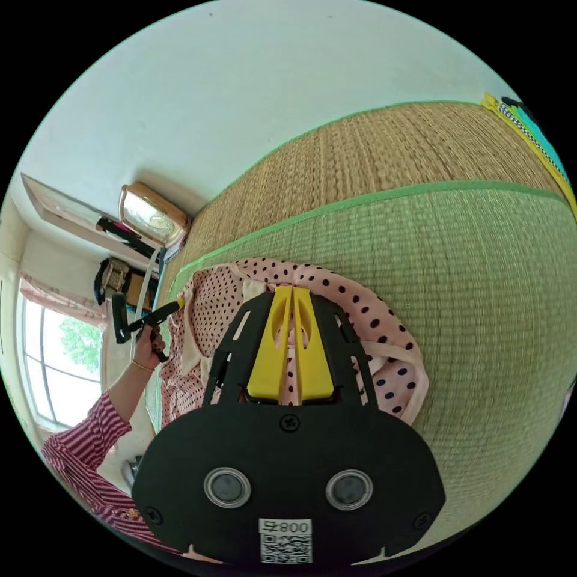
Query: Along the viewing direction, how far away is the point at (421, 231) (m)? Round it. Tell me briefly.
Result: The camera sees the point at (421, 231) at a depth of 0.14 m.
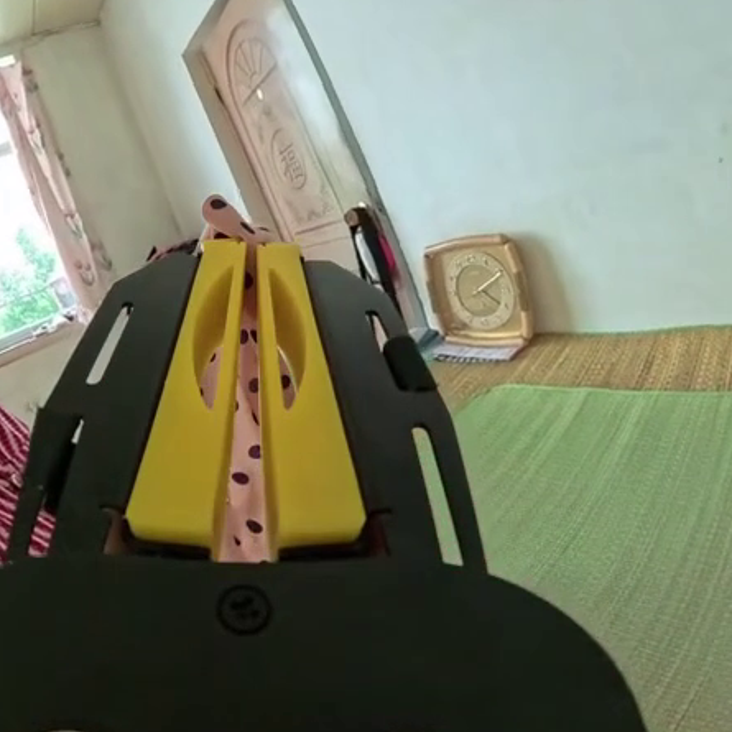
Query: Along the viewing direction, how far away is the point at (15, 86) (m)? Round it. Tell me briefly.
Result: The camera sees the point at (15, 86) at a depth of 2.27 m.
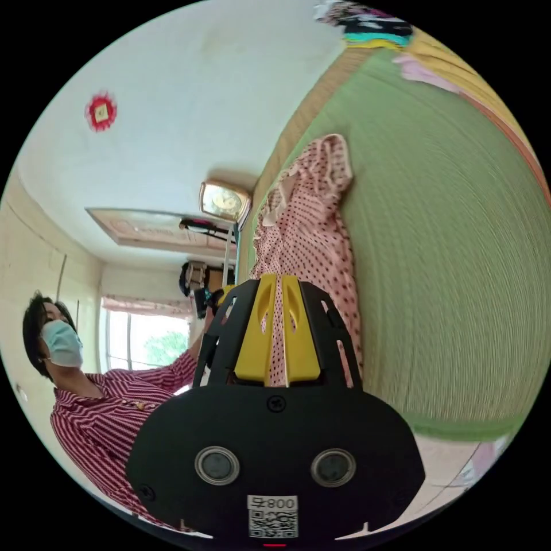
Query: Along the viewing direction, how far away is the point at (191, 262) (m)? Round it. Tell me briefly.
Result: The camera sees the point at (191, 262) at a depth of 2.37 m.
